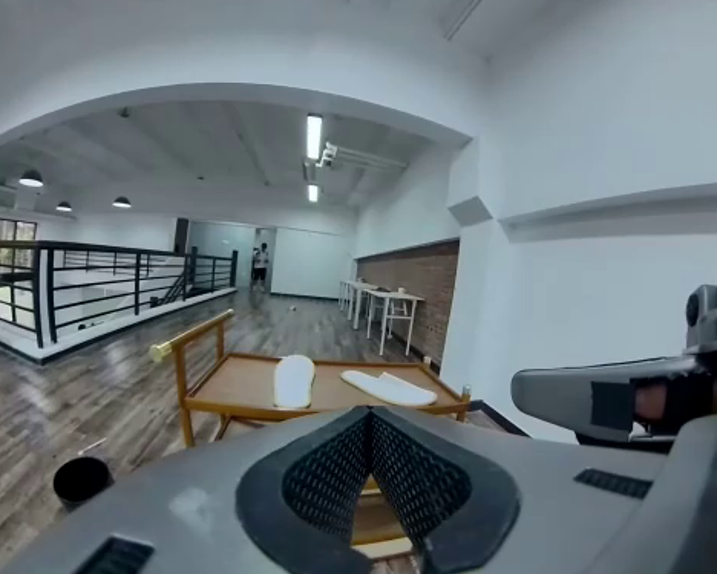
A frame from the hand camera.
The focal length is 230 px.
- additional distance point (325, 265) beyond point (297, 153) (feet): 6
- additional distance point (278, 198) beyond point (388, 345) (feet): 8
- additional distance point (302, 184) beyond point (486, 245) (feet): 13
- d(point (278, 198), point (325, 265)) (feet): 7
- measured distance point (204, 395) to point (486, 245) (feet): 6
